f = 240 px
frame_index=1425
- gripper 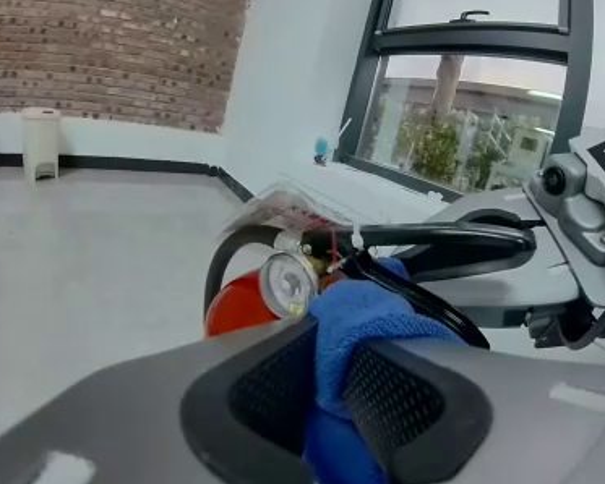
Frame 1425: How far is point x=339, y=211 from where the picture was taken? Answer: Approximately 861 millimeters.
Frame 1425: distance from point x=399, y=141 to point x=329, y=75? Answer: Approximately 450 millimeters.
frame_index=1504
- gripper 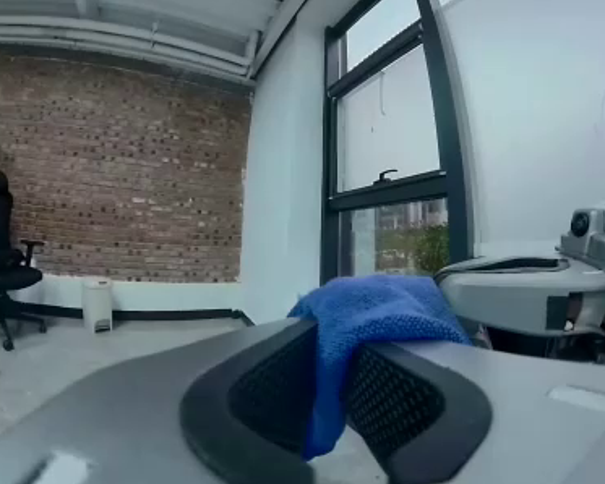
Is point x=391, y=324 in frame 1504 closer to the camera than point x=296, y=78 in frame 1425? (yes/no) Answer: Yes.
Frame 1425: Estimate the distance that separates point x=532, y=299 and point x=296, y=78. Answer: Approximately 1207 millimeters.
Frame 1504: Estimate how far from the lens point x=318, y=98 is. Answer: Approximately 1589 millimeters.
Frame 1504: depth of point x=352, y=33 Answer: Approximately 1460 millimeters.
